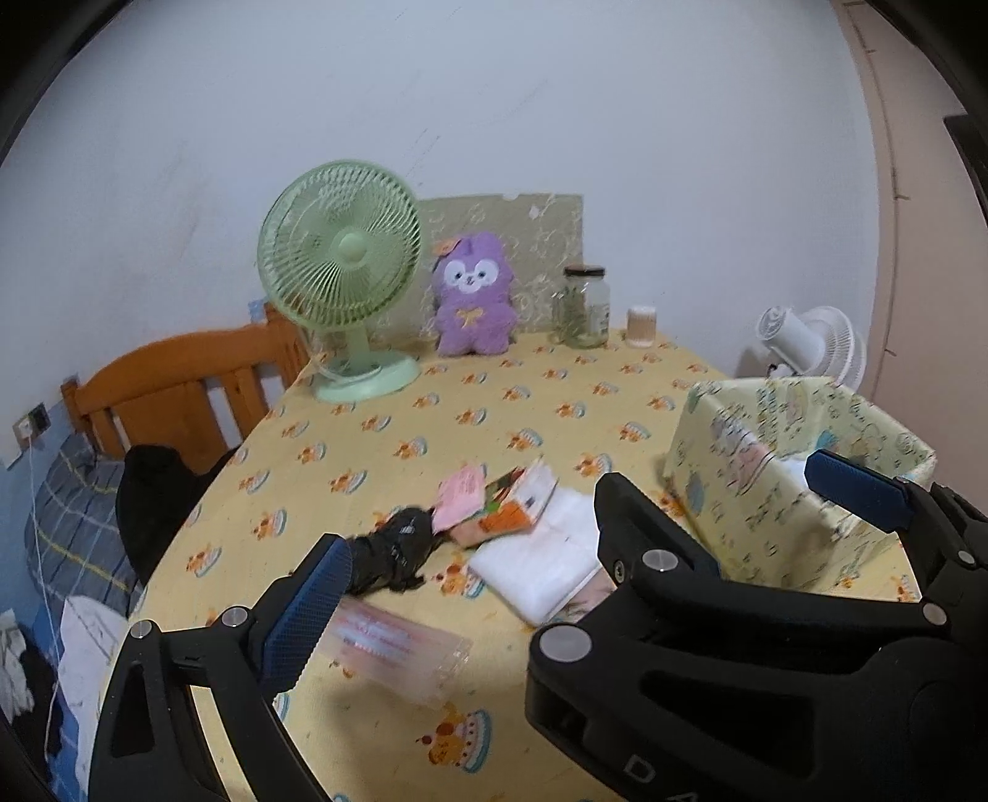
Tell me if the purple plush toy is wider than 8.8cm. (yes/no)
yes
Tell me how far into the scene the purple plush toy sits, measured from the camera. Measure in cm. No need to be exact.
roughly 60cm
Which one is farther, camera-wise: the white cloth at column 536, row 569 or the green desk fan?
the green desk fan
